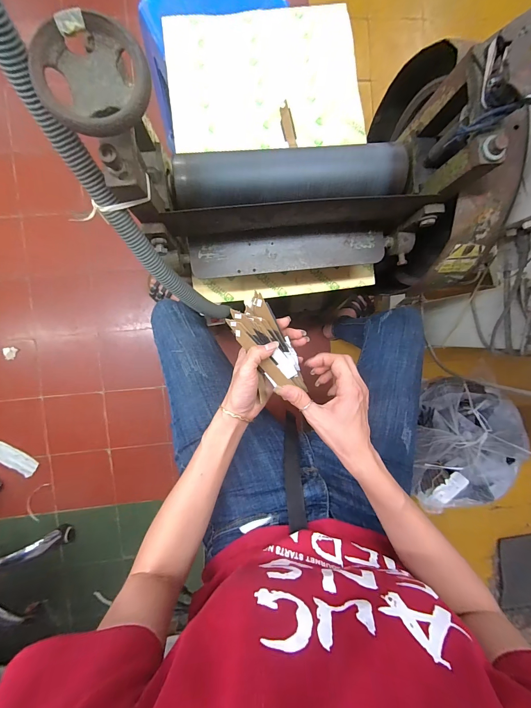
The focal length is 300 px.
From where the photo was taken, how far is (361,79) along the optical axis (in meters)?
1.006

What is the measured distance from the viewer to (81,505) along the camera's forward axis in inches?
39.95

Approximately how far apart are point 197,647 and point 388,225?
52.3cm

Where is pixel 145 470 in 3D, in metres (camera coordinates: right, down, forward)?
(-0.418, 0.406, 1.044)

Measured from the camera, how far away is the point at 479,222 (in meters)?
0.381

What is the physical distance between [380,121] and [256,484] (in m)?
0.653

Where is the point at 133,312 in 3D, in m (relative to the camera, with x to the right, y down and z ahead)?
(-0.444, -0.141, 1.005)

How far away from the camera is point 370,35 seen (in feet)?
3.127

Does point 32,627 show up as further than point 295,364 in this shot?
Yes

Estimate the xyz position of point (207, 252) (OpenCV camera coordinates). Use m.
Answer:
(-0.087, -0.152, 0.444)

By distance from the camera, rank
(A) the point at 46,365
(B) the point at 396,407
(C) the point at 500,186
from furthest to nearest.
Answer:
(A) the point at 46,365
(B) the point at 396,407
(C) the point at 500,186

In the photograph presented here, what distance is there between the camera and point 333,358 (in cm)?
35.0

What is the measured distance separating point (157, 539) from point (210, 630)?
0.492 ft

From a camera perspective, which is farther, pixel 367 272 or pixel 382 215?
pixel 367 272

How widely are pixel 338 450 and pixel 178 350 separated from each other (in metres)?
0.320

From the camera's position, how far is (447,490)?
888 millimetres

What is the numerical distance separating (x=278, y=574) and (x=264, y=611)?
45mm

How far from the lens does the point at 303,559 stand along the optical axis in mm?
325

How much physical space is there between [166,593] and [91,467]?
0.852 metres

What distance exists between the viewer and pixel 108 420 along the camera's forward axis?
1017 millimetres

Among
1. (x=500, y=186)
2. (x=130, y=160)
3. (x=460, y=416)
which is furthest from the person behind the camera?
(x=460, y=416)

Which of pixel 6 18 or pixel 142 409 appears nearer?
pixel 6 18

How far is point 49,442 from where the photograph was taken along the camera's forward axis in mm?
994
